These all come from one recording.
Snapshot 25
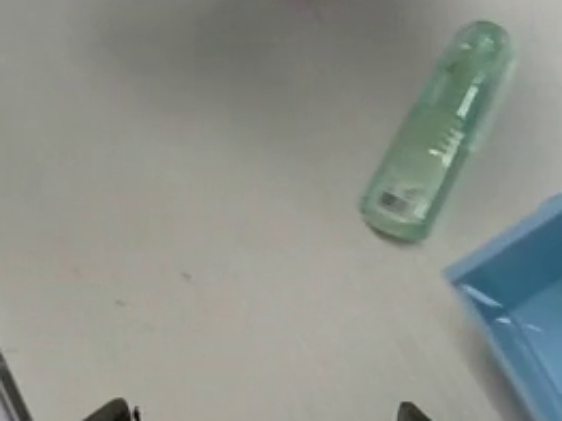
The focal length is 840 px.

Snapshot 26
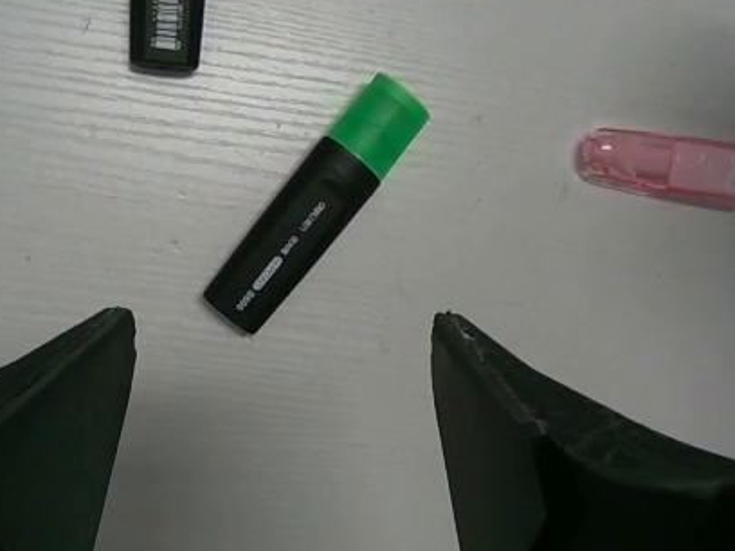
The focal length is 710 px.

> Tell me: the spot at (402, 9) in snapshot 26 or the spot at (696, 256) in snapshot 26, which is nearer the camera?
the spot at (402, 9) in snapshot 26
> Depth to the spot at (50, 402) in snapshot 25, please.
37.3 cm
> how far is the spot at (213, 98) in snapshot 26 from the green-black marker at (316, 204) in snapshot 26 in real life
5.4 cm
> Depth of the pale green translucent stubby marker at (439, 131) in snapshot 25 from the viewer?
31.3 cm
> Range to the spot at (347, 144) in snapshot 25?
33.9 cm
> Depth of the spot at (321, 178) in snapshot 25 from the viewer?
34.0 cm
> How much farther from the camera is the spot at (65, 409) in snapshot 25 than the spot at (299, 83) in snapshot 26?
10.9 cm
